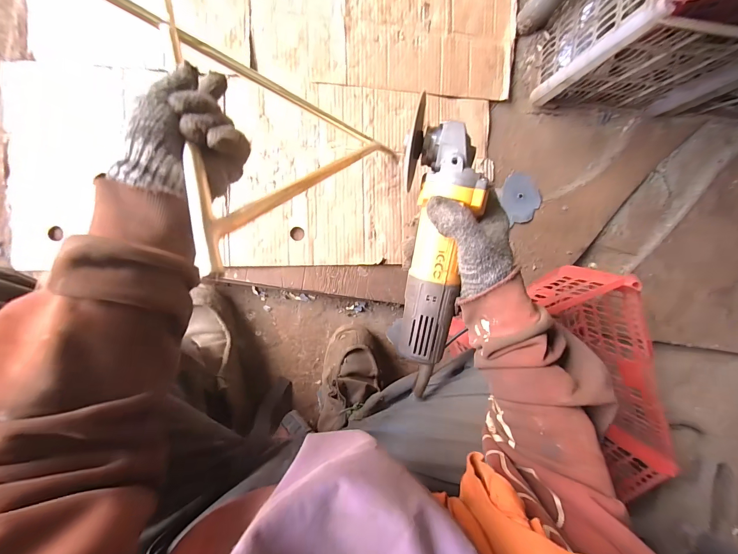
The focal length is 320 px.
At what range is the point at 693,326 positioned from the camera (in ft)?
2.396

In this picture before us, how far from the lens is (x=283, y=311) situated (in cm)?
62.5

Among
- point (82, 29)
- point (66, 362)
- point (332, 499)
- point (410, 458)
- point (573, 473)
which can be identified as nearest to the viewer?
point (332, 499)

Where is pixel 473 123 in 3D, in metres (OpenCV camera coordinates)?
(0.204, -0.301, 0.624)

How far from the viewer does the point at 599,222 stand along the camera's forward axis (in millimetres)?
684

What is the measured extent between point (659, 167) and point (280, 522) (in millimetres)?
921

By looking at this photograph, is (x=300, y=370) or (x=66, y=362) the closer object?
(x=66, y=362)

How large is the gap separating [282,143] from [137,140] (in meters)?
0.340

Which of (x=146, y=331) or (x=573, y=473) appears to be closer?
(x=146, y=331)

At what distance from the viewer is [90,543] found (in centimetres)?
17.7

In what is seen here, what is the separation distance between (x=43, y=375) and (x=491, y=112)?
74.2cm

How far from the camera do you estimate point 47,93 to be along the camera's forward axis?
0.509 meters

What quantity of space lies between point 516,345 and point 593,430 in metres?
0.108

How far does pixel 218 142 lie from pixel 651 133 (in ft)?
2.776

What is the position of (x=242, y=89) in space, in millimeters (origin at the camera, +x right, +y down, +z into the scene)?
(-216, -321, 545)

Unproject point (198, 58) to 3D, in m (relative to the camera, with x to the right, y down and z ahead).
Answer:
(-0.283, -0.362, 0.528)

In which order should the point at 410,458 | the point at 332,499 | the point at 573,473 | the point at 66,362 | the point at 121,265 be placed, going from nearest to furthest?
the point at 332,499 < the point at 66,362 < the point at 121,265 < the point at 573,473 < the point at 410,458

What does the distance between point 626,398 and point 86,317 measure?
0.905 meters

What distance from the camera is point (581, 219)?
0.677 metres

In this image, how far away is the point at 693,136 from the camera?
2.205 feet

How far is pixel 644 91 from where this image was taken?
2.001 ft

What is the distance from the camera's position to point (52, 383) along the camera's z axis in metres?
0.206

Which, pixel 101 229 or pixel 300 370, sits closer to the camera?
pixel 101 229
